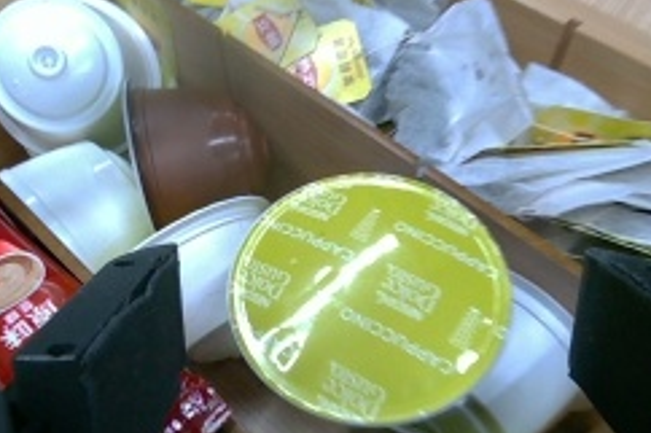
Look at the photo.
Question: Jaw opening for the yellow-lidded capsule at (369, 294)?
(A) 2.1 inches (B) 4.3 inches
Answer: A

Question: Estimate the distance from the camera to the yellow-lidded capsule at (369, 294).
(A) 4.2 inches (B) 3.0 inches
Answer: A

